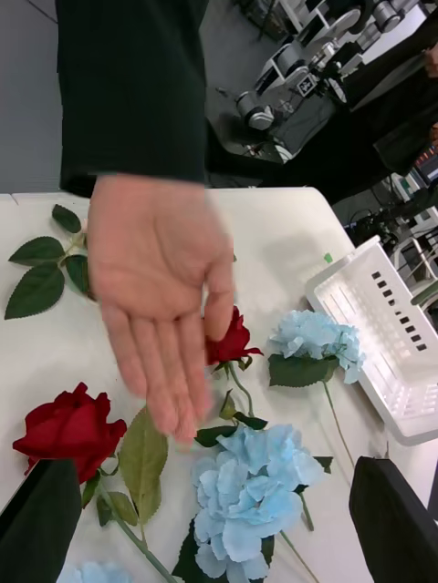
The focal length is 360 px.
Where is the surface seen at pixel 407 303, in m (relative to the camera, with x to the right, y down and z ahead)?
(0.447, 0.028, 0.836)

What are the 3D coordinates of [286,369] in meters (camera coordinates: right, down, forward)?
(0.102, 0.115, 0.530)

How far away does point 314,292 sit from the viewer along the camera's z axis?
0.675m

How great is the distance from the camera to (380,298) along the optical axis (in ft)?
2.826

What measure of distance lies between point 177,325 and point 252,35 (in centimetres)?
487.8

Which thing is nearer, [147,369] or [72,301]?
[147,369]

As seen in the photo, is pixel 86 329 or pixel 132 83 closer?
pixel 132 83

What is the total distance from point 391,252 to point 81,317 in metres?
1.158

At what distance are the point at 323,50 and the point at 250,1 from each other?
3.201 meters

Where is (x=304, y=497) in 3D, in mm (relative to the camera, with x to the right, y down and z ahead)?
(118, 280, 480)

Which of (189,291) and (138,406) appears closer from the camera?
(189,291)

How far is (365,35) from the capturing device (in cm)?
181.3

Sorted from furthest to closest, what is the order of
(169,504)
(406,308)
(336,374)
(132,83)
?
(406,308) → (336,374) → (169,504) → (132,83)

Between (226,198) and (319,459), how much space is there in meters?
0.480

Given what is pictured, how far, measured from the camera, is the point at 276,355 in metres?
0.564

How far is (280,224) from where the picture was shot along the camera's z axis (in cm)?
80.0

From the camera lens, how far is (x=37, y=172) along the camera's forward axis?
1.381m

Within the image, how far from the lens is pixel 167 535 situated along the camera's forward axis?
13.52 inches

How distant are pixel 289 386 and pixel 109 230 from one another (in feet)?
1.261

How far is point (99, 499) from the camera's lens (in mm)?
297

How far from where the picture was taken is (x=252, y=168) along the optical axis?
2272 mm

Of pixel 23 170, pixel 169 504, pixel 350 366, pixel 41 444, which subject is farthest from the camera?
pixel 23 170

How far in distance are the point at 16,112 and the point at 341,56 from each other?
1.614 metres
